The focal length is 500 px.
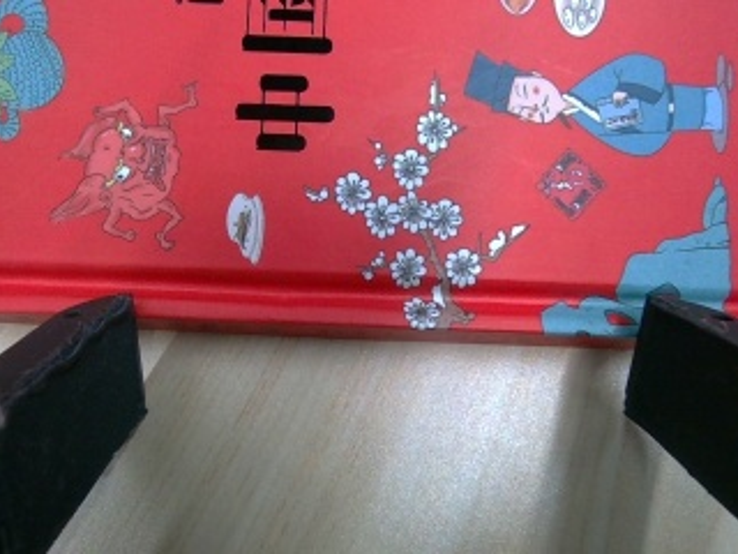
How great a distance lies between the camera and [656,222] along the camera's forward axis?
9.0 cm

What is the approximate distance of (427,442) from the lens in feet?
0.303

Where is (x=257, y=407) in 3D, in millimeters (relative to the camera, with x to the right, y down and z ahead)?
(-21, 24, 92)

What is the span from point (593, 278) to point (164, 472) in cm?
8.3

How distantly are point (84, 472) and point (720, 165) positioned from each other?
0.372 ft

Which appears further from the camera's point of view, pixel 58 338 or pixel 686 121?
pixel 686 121

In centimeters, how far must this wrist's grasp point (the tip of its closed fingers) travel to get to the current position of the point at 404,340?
1.7

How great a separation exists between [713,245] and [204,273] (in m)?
0.089

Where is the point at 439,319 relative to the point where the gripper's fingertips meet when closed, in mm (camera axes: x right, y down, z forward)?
(8, 1, -28)

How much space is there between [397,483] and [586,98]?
77mm

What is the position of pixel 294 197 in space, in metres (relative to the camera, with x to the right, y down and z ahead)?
(-0.013, -0.014, 0.086)

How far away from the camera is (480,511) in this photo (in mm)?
89

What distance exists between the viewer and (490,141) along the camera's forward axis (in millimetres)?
90

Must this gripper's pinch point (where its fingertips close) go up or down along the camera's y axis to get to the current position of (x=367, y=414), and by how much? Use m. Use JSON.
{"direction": "down", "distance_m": 0.019}

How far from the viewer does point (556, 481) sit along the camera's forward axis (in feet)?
0.300

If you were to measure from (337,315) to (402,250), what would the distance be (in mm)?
16

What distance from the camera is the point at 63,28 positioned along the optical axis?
8.9cm

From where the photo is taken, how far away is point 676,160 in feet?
0.302

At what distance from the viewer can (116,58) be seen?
8.8cm

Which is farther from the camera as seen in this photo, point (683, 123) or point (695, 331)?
point (683, 123)

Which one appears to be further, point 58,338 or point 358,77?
point 358,77

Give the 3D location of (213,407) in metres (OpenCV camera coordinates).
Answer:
(-0.029, 0.024, 0.092)

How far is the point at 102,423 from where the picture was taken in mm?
66

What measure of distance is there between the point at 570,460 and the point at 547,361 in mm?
18

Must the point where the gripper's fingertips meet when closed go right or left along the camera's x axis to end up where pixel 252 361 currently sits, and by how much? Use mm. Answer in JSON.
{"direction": "left", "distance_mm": 26}
